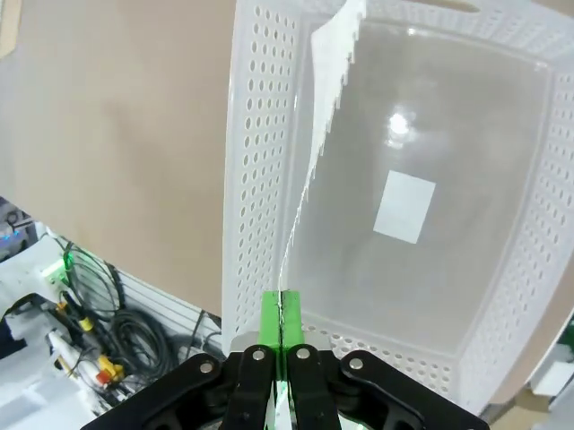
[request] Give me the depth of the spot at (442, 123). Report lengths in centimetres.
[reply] 20.3 centimetres.
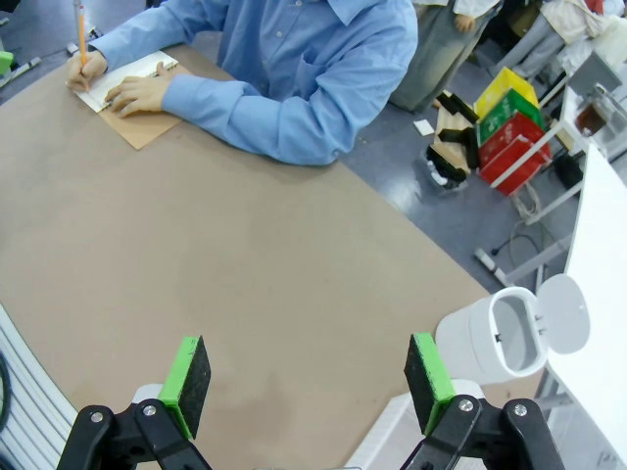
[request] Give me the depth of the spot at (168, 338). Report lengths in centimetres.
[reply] 43.9 centimetres.
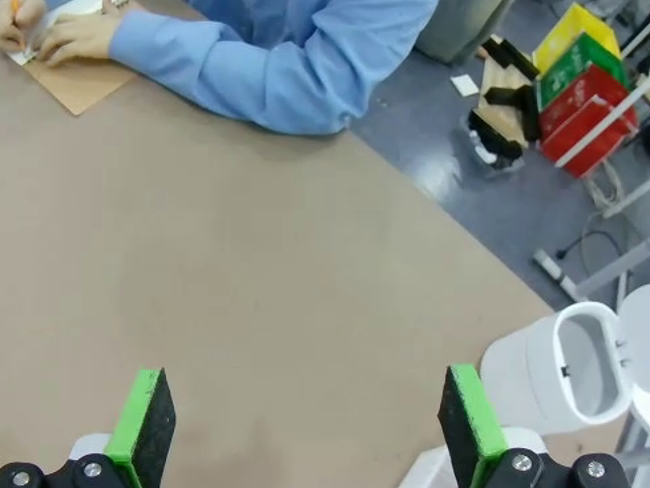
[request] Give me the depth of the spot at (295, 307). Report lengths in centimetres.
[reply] 52.2 centimetres.
